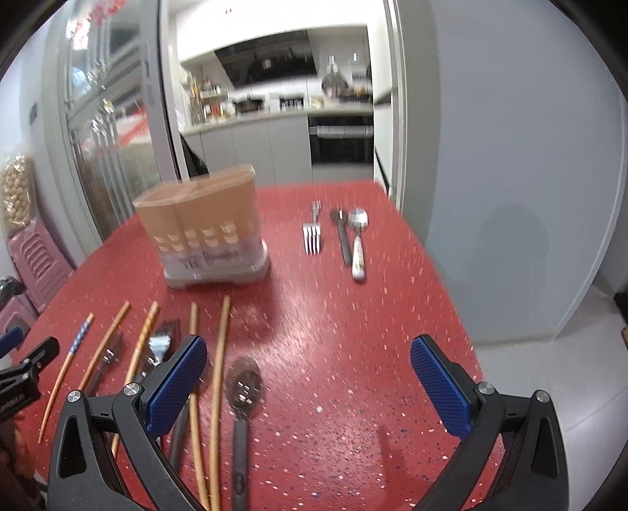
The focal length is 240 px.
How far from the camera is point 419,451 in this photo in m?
0.124

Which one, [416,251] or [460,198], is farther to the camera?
[460,198]

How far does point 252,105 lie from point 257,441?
242.7 cm

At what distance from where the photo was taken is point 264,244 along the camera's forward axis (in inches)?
12.84

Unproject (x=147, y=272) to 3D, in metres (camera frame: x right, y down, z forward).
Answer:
(-0.266, 0.007, 0.340)

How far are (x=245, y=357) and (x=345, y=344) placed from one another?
0.095 m

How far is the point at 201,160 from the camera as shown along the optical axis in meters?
1.010

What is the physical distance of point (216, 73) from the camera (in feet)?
5.935

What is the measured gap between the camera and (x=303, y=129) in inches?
68.57

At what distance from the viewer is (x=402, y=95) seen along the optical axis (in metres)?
0.352

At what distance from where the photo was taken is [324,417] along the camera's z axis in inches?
6.28

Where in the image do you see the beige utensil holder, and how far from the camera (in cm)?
[208, 228], 24.7 cm

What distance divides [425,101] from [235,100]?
222.3 centimetres

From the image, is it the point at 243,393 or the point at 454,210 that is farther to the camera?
the point at 454,210

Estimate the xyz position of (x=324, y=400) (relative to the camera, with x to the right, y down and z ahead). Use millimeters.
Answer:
(14, 104, 172)

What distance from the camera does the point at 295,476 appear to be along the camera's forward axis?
0.121 m

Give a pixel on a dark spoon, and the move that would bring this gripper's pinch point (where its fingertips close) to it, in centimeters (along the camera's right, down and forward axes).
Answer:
(242, 389), offset (-5.5, 6.5, 5.1)

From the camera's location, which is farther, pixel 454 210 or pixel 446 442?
pixel 454 210

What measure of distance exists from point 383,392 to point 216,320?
7.36 inches
